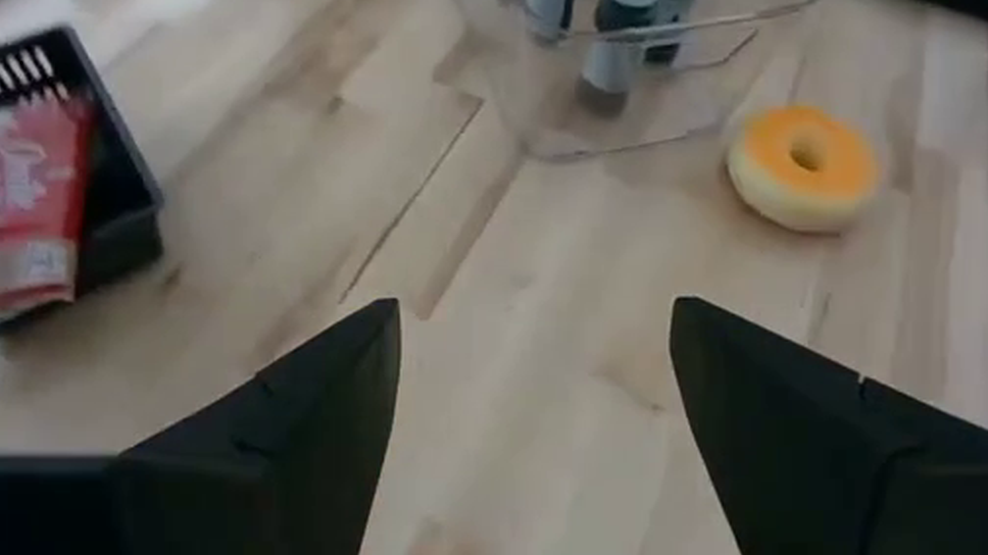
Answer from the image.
Query: choose one, left or right: which side of the basket seen at <36, 67> is the donut on in the picture?
(A) right
(B) left
Result: A
Query: Looking at the gripper camera image, is the donut narrower than 20 cm?
(A) Yes
(B) No
Result: A
Query: With the basket seen at <36, 67> as the reference, is the donut down or up on screen?
(A) up
(B) down
Result: B
